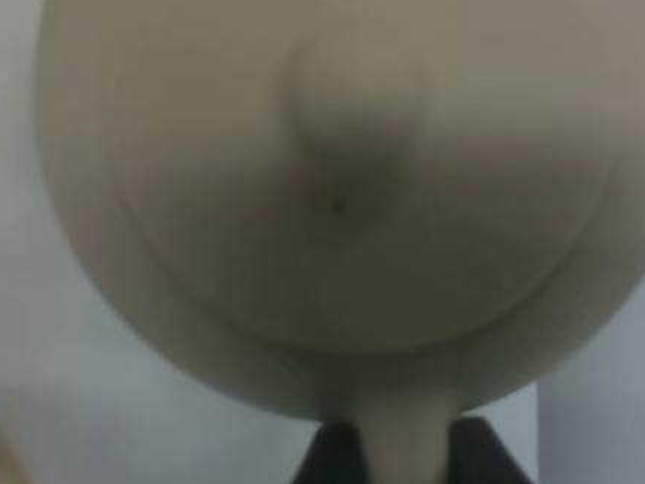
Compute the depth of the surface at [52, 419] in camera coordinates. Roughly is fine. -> The camera is 19 cm from the surface at [52, 419].
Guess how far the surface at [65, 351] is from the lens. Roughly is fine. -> Close to 19 cm.
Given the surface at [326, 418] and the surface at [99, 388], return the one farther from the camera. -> I think the surface at [99, 388].
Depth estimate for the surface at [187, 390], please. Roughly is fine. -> Its depth is about 21 cm.
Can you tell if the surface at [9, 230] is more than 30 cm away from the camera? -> Nope.
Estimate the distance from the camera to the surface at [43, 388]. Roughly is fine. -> Depth: 19 cm.
